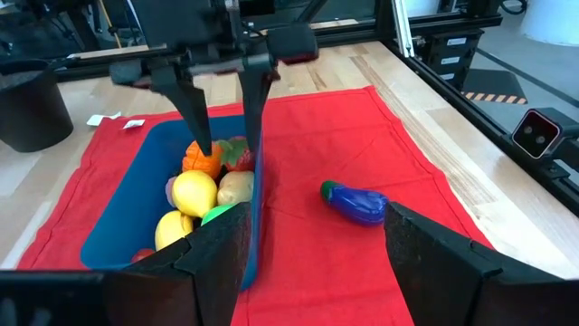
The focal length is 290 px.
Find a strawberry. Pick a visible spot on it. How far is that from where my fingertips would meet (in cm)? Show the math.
Where the fingertips would meet: at (319, 217), depth: about 11.0 cm
Strawberry: at (238, 158), depth: about 29.1 cm
Ahead = object depth - fingertip depth = 29.1 - 11.0 = 18.1 cm
Right of the fingertips: about -6.4 cm
Down from the fingertips: about -2.6 cm
Distance = sqrt(ahead^2 + right^2 + down^2) = sqrt(18.1^2 + (-6.4)^2 + (-2.6)^2) = 19.4 cm
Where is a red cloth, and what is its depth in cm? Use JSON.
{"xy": [336, 139], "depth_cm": 39.5}
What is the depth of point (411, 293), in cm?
8.5
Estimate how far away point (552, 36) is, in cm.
265.1
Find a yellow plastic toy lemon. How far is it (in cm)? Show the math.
Location: (194, 193)
Edge pixels: (172, 193), (215, 193)
Size in pixels = 215 - 172 = 43 px
Real size: about 4.1 cm
Distance from the camera = focal length * real size / size in pixels = 290 * 4.1 / 43 = 27.7 cm
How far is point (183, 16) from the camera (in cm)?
20.7
